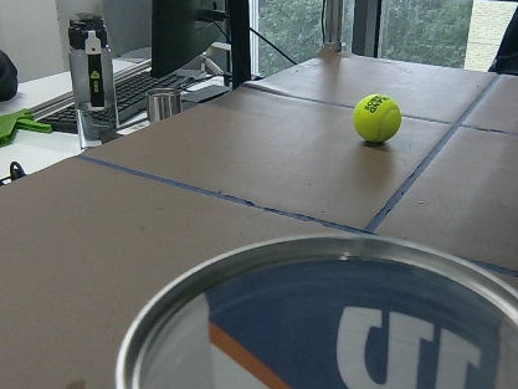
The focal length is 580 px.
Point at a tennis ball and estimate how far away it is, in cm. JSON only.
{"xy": [375, 114], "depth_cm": 78.2}
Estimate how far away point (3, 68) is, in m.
1.26
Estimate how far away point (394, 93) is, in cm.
106.7
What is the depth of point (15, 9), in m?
2.28
